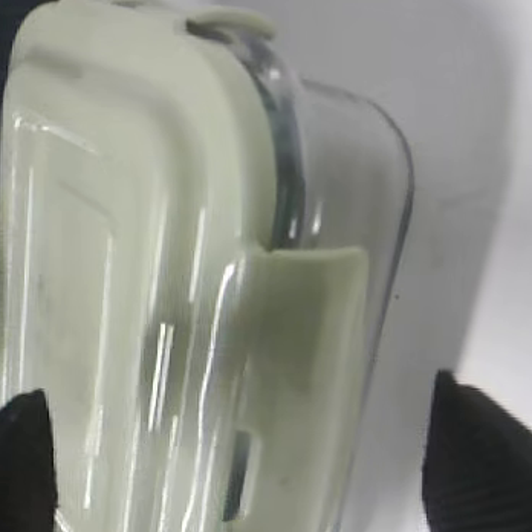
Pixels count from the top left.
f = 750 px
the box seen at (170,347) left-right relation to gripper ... left
